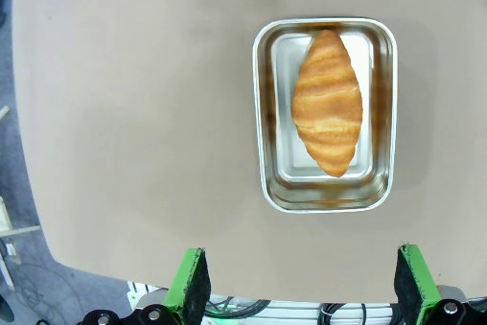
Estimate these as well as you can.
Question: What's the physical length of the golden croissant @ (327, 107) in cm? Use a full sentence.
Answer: From one end to the other, the golden croissant @ (327, 107) is roughly 12.4 centimeters.

